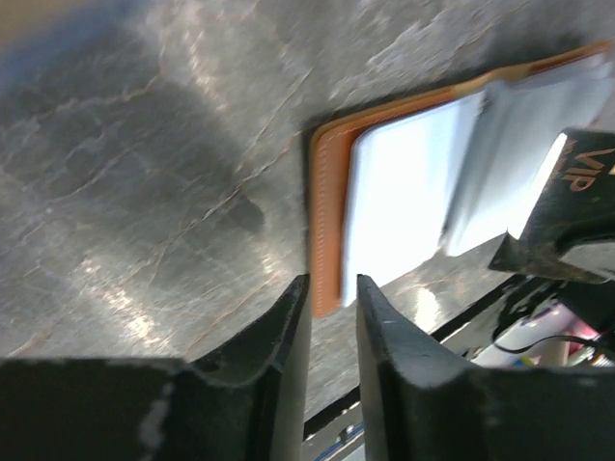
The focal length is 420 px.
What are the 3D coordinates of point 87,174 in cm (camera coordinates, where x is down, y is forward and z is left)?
(-1.3, 10.3, 5.2)

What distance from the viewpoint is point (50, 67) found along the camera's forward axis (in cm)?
8.6

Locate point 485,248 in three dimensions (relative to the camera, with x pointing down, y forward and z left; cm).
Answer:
(1.2, 27.5, -12.0)

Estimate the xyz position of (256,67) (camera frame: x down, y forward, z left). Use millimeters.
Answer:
(-42, 108, 13)

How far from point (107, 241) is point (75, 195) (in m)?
0.017

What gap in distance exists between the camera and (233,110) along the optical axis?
0.113 m

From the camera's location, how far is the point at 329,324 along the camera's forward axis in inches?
8.69

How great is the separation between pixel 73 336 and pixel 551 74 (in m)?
0.198

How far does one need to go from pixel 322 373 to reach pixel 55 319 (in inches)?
6.64

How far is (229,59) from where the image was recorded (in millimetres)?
103

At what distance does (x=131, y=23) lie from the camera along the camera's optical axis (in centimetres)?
8.8

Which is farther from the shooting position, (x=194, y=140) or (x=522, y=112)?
(x=522, y=112)

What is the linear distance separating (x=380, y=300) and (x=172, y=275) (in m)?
0.068

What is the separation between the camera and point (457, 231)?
20.8 cm

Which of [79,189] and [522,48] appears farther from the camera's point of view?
[522,48]

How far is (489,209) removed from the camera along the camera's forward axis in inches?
8.05

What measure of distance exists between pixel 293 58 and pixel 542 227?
0.114 metres

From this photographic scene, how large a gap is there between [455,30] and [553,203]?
0.071 m

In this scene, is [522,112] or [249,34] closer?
[249,34]

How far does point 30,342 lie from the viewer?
126 millimetres

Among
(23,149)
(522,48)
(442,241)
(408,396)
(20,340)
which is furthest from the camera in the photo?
(442,241)

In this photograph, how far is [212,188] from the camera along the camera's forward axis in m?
0.125

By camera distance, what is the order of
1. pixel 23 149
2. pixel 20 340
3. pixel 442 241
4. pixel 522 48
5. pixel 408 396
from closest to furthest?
pixel 408 396 < pixel 23 149 < pixel 20 340 < pixel 522 48 < pixel 442 241
